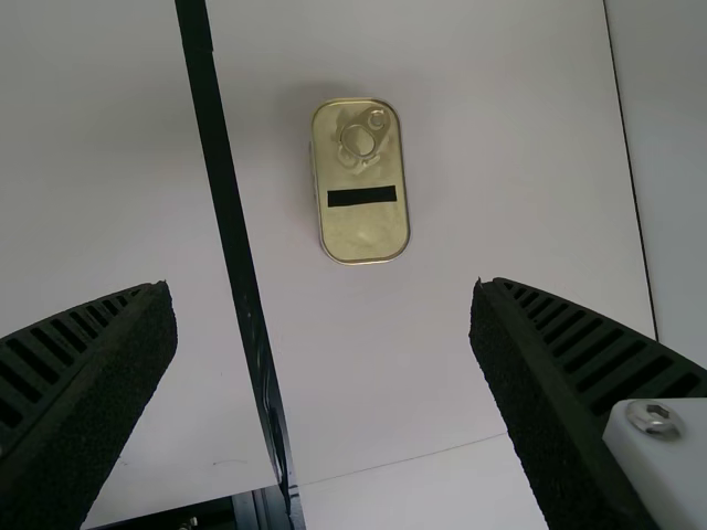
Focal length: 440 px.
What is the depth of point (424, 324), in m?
0.32
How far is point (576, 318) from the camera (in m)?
0.09
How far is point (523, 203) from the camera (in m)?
0.33
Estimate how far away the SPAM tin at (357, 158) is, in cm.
26.8
